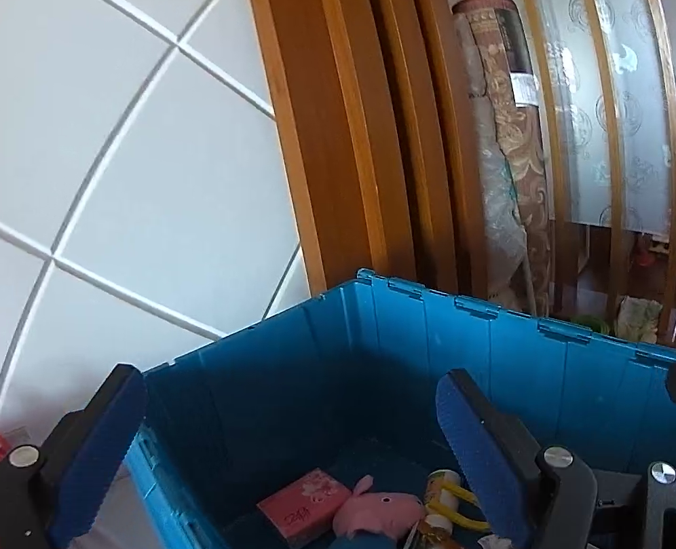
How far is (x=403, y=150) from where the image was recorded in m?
0.824

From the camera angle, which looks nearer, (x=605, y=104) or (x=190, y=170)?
(x=190, y=170)

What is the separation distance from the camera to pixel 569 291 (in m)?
1.375

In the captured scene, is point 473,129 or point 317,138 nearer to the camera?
point 317,138

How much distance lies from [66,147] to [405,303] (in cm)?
56.6

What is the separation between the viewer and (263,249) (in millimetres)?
793

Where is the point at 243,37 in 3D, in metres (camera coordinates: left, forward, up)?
(0.167, 0.681, 0.448)

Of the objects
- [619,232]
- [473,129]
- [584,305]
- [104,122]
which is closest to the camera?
[104,122]

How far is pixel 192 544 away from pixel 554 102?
4.616 feet

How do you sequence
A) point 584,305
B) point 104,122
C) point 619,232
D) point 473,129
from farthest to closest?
point 584,305 > point 619,232 > point 473,129 > point 104,122

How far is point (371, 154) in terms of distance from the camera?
0.729 metres

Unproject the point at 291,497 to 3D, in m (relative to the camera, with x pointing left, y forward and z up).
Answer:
(0.059, 0.545, -0.326)

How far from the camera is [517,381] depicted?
0.446m

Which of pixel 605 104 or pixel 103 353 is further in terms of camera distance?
pixel 605 104

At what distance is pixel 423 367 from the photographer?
568mm

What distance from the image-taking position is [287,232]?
82.2cm

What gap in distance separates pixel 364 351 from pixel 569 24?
1.201 meters

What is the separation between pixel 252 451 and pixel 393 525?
0.772ft

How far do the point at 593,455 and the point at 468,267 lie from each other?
2.167ft

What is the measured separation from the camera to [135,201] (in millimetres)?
619

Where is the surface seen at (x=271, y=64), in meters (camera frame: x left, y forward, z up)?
(0.108, 0.646, 0.360)

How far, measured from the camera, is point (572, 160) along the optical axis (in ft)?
3.954

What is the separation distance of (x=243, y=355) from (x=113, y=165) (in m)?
0.371
